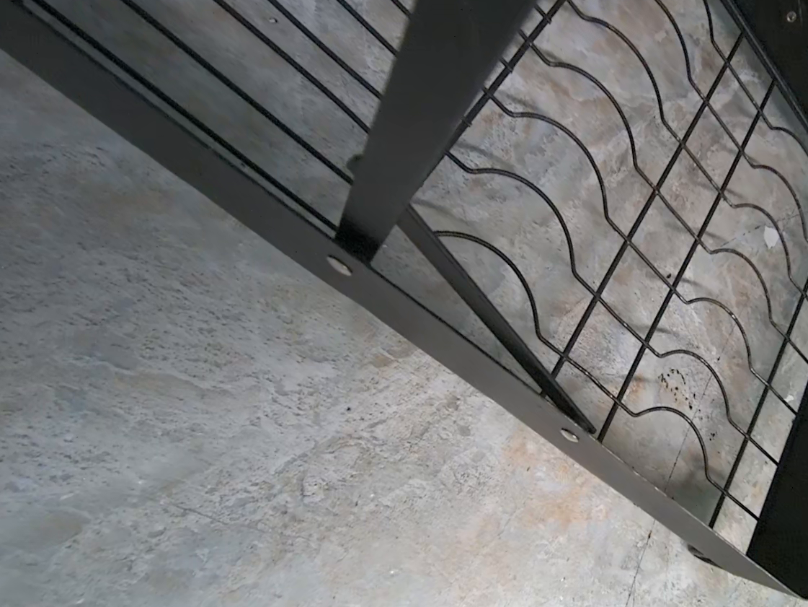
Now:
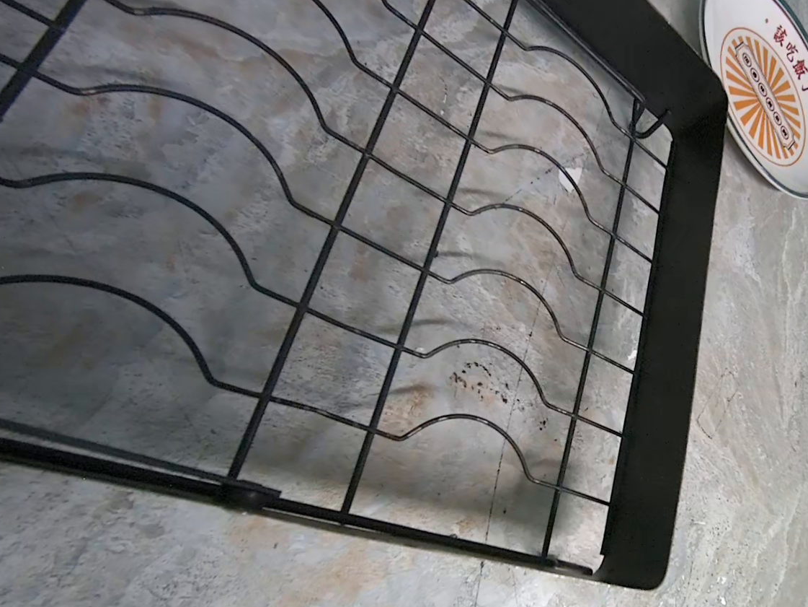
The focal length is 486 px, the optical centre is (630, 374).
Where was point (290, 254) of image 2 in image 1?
[585, 251]
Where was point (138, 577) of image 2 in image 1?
[449, 461]
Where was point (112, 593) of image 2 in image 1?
[434, 467]
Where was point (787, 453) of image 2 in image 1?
out of view
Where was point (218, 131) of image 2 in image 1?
[557, 150]
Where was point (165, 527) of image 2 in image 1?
[471, 431]
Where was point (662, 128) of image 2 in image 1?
out of view
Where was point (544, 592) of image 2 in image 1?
[686, 576]
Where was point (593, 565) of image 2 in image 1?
[724, 568]
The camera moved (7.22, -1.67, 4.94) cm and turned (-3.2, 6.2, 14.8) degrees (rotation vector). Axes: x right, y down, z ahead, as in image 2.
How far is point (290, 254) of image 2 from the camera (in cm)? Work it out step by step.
Same point in image 1: (585, 251)
Lens distortion: small, but non-square pixels can throw off triangulation
Estimated depth ≈ 20.0 cm
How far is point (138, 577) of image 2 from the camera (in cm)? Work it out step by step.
Same point in image 1: (449, 461)
Lens distortion: small, but non-square pixels can throw off triangulation
Estimated depth ≈ 16.4 cm
